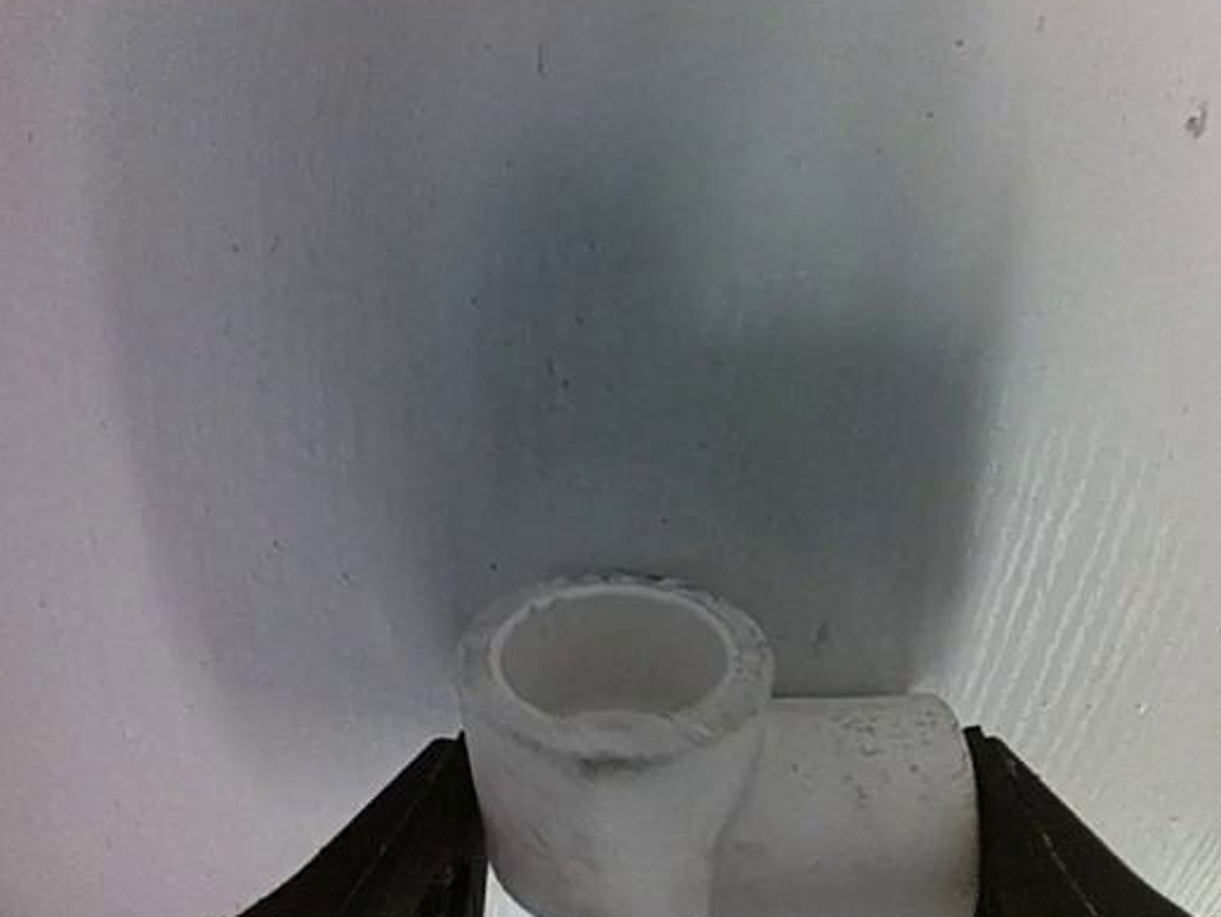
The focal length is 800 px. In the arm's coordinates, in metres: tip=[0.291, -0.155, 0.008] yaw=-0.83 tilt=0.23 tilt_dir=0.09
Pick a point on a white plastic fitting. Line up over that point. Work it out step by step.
White plastic fitting: at (663, 797)
Going straight down, the gripper lands at: (727, 776)
Error right in the image ≈ -0.009 m
Error up in the image ≈ 0.018 m (measured in the arm's xy plane; from this camera angle, the point appears below the landing spot)
Image right, in the arm's axes = (cos(yaw), sin(yaw)) = (cos(-0.83), sin(-0.83)) = (0.675, -0.738)
Image up, in the arm's axes = (-sin(yaw), cos(yaw)) = (0.738, 0.675)
Move = error right × image right + error up × image up = -0.009 × (0.675, -0.738) + 0.018 × (0.738, 0.675) = (0.007, 0.019) m
New position = tip + move = (0.291, -0.155) + (0.007, 0.019) = (0.298, -0.136) m
Length of the move = √(0.007² + 0.019²) = 0.02025 m
Lined up before moving (within 0.02 m)? 0.02025 ≥ 0.02, so no
